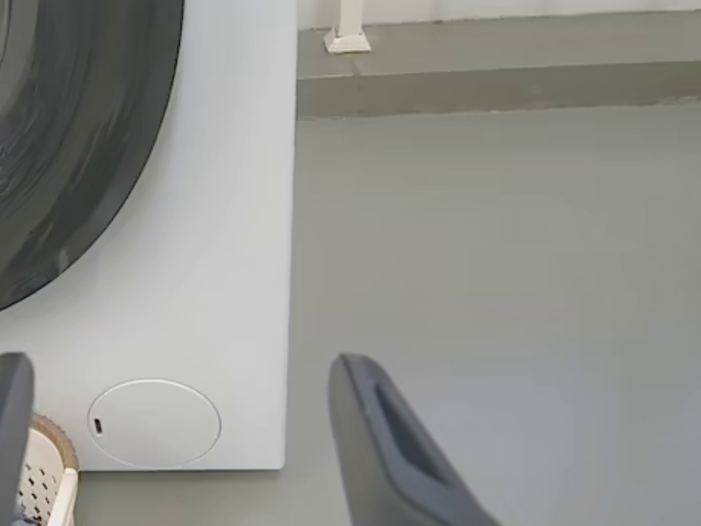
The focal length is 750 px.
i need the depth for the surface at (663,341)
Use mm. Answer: Around 849 mm.
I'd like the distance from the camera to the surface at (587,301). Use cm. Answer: Around 89.4 cm.
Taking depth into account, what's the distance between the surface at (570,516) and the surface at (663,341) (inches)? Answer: Around 10.3 in.
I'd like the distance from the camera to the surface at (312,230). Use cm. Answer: Around 98.6 cm.
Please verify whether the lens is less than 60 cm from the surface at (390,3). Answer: No.
